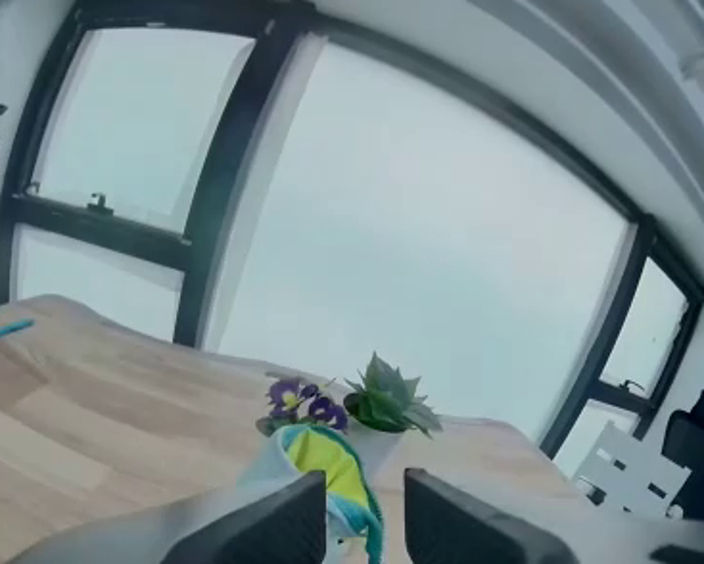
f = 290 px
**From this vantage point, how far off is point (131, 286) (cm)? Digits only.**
87.3

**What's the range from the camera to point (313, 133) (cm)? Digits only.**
93.3

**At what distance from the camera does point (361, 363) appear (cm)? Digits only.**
103.7

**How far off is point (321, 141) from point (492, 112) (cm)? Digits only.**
63.0

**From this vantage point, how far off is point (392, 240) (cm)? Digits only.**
100.0

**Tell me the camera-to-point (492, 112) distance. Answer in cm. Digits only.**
95.9

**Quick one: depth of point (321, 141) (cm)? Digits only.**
93.9

